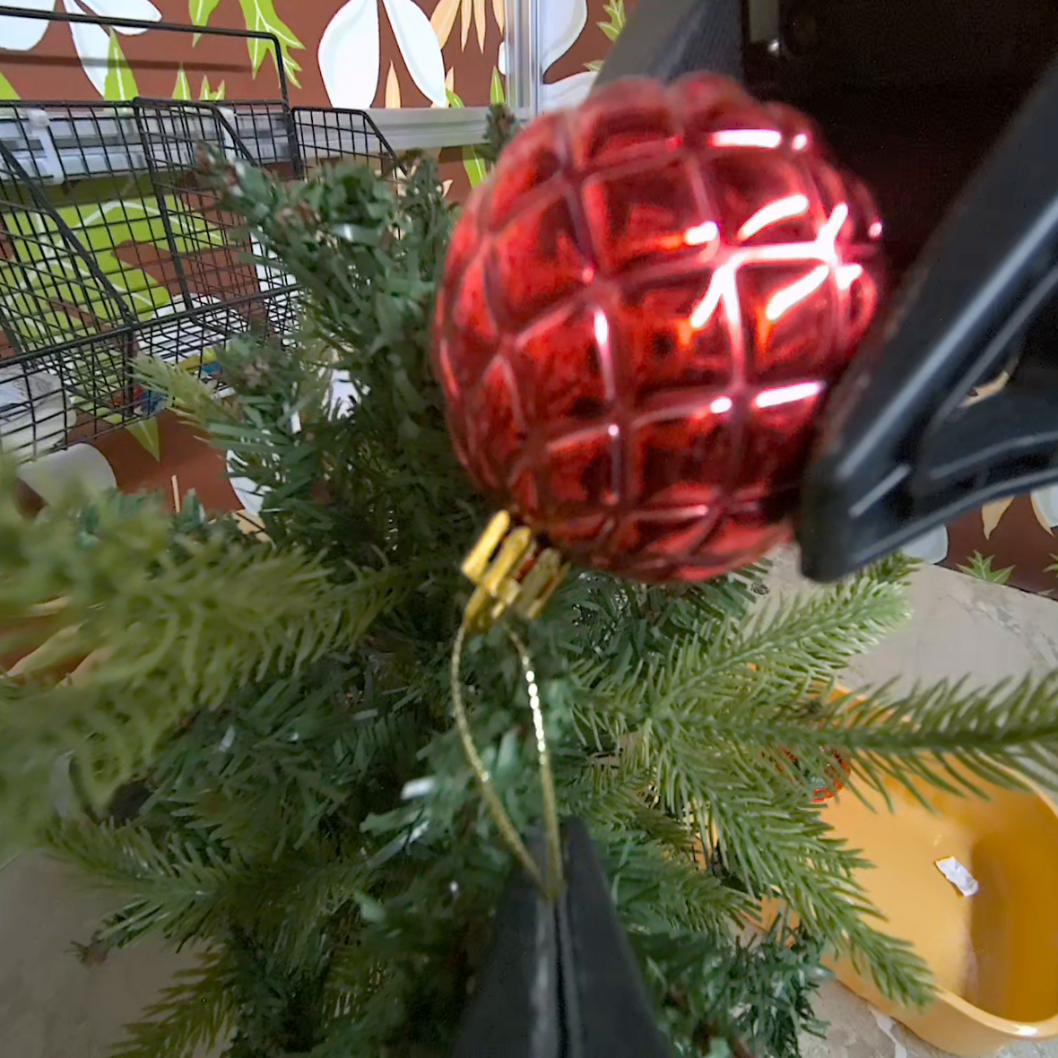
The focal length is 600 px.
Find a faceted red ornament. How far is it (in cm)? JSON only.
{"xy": [660, 298], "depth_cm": 5.3}
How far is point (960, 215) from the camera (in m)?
0.06
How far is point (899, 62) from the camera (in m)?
0.10
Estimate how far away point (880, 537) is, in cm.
6.3
